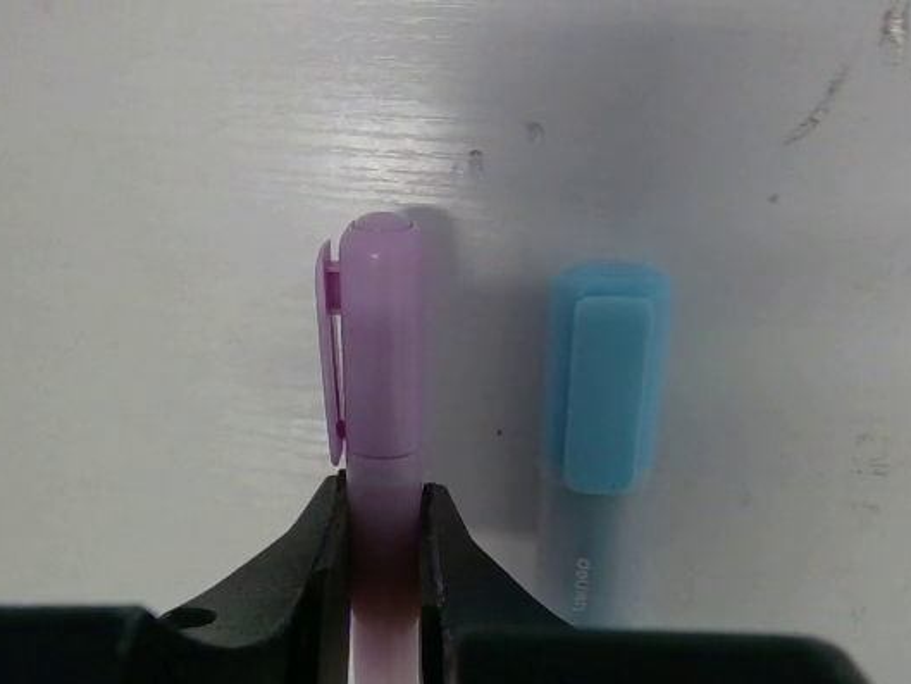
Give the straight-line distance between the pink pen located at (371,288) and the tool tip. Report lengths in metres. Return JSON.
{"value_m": 0.054}

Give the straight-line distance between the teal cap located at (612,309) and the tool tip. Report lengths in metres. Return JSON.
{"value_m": 0.061}

